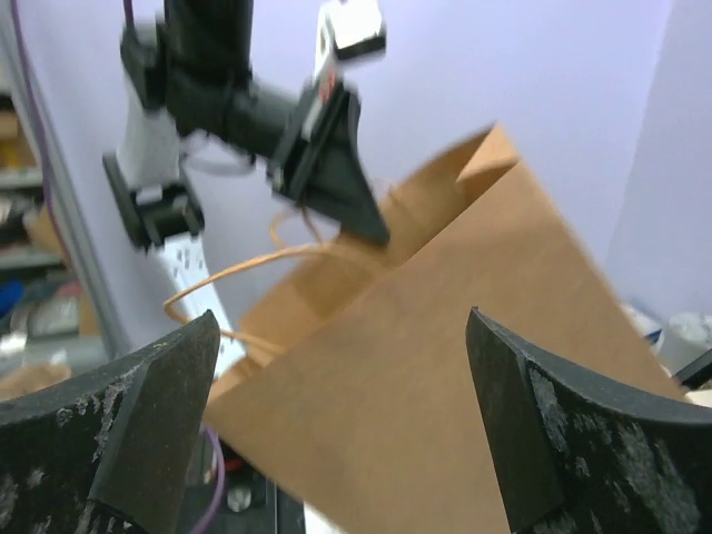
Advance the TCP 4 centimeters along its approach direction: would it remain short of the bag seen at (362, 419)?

no

